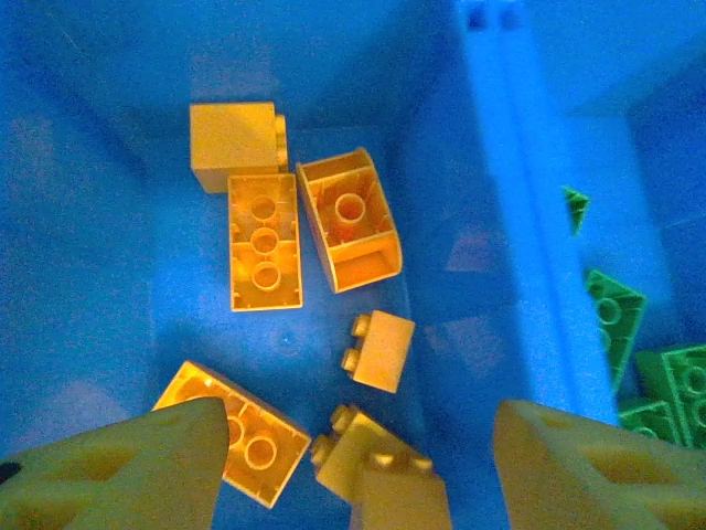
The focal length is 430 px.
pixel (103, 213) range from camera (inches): 6.6
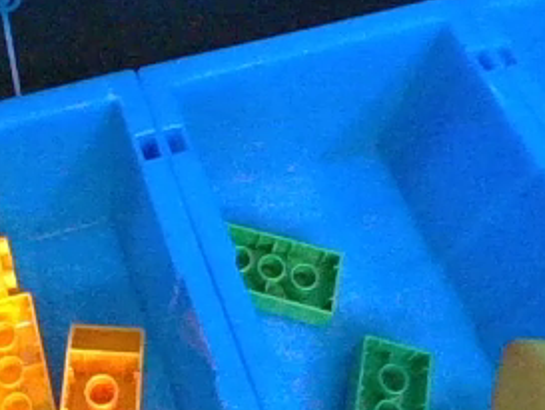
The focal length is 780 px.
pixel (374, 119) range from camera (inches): 16.1
